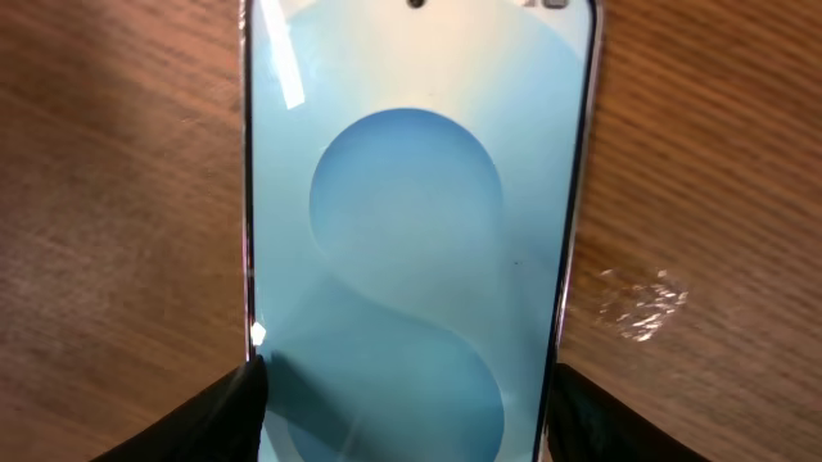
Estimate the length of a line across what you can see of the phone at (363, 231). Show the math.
Real size ≈ 7.6 cm
Endpoints: (245, 231), (572, 231)
Apparent size = 572 − 245 = 327 px
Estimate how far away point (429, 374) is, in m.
0.098
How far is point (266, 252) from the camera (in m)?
0.096
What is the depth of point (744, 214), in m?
0.093
